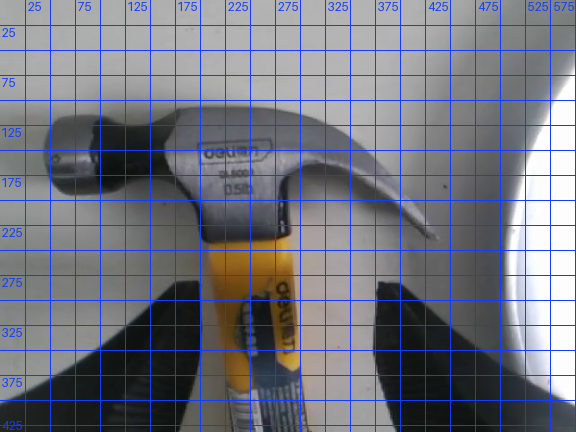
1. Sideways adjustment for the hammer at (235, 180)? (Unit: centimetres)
1.5 cm left.
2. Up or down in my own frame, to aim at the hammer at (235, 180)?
Up.
